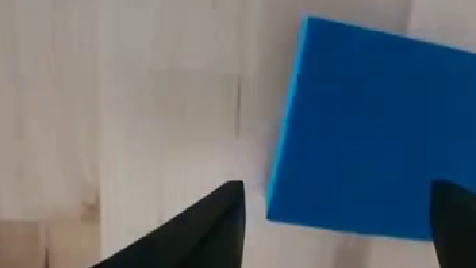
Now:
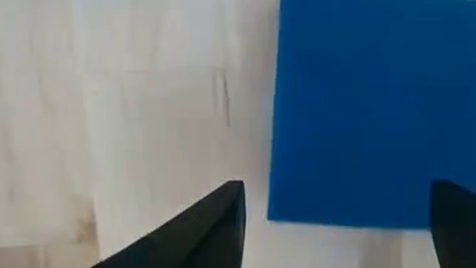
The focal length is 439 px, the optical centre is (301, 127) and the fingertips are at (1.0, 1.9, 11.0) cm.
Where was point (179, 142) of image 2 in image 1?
[190, 139]
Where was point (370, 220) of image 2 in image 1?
[358, 226]
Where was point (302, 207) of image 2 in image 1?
[299, 210]
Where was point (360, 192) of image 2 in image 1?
[349, 202]
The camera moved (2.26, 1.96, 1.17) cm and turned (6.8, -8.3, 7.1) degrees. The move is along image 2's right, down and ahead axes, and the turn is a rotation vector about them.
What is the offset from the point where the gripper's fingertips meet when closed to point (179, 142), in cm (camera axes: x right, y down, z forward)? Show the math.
Same point in image 1: (190, 139)
Lens distortion: small
Without the rotation = (190, 139) rotated by (-6.8, 8.3, -7.1) degrees = (260, 200)
Parallax in x = 260 - 179 = 81 px
Pixels from centre = 260 - 301 = -41 px
Depth = (focal length * move right - pixels from centre * move ahead) / parallax = (439 * 2.26 - (-41) * 1.17) / 81 = (992.14 - (-47.97)) / 81 = 1040.11 / 81 = 12.8 cm
Right of the camera = (x - centre x) * depth / focal length = (179 - 301) * 12.8 / 439 = -3.6 cm
Down from the camera = (y - centre y) * depth / focal length = (142 - 127) * 12.8 / 439 = 0.4 cm
Offset = (right, down, depth) - fingertips = (-3.6, 0.4, 12.8) - (1.0, 1.9, 11.0) = (-4.6, -1.5, 1.8) cm
Between the fingers? no
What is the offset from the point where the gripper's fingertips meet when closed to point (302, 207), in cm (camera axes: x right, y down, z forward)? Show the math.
Same point in image 1: (299, 210)
Lens distortion: small
Without the rotation = (299, 210) rotated by (-6.8, 8.3, -7.1) degrees = (378, 262)
Parallax in x = 378 - 302 = 76 px
Pixels from centre = 378 - 301 = 77 px
Depth = (focal length * move right - pixels from centre * move ahead) / parallax = (439 * 2.26 - 77 * 1.17) / 76 = (992.14 - 90.09) / 76 = 902.05 / 76 = 11.9 cm
Right of the camera = (x - centre x) * depth / focal length = (302 - 301) * 11.9 / 439 = 0.0 cm
Down from the camera = (y - centre y) * depth / focal length = (207 - 127) * 11.9 / 439 = 2.2 cm
Offset = (right, down, depth) - fingertips = (0.0, 2.2, 11.9) - (1.0, 1.9, 11.0) = (-1.0, 0.3, 0.9) cm
Between the fingers? maybe
